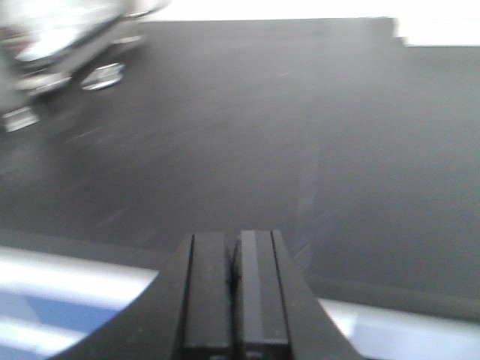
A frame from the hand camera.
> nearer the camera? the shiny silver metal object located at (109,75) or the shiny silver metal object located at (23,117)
the shiny silver metal object located at (23,117)
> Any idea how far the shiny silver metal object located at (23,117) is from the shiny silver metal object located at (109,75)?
approx. 6.5 inches
